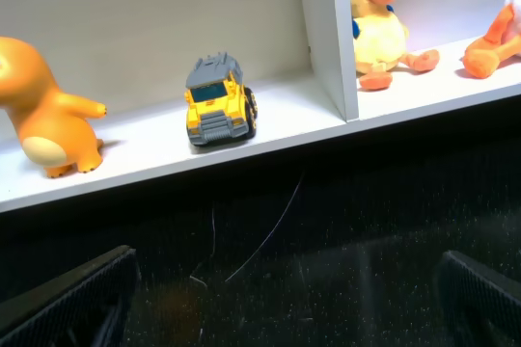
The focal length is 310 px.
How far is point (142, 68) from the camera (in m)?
0.442
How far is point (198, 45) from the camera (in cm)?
43.0
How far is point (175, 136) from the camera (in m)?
0.357
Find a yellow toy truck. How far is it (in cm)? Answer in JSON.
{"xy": [219, 101], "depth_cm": 28.7}
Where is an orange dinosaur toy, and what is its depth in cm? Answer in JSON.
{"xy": [33, 101], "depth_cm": 28.5}
